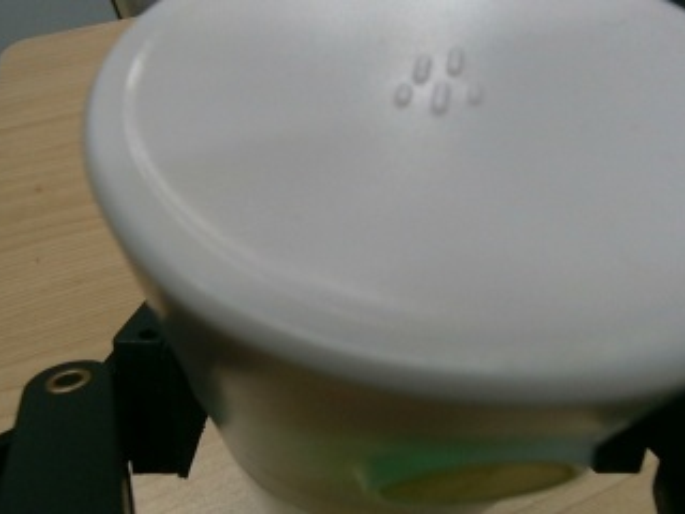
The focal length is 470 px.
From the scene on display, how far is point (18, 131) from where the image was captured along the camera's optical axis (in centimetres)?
30.0

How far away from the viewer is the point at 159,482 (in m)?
0.168

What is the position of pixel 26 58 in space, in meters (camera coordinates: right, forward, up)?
(-0.258, 0.363, 0.162)

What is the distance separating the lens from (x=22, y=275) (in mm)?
225

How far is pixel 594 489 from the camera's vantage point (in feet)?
0.533

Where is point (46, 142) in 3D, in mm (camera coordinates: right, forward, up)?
(-194, 292, 75)

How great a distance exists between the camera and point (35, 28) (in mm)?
1308

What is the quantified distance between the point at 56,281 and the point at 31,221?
51 mm

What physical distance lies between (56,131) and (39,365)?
177 millimetres

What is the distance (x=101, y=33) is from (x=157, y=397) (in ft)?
1.373

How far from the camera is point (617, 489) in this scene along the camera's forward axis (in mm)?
161

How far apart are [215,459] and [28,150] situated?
0.786 feet

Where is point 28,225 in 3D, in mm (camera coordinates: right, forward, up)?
(-173, 245, 17)

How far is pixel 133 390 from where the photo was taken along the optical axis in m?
0.075

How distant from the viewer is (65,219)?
0.813 feet

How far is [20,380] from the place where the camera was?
0.627 feet
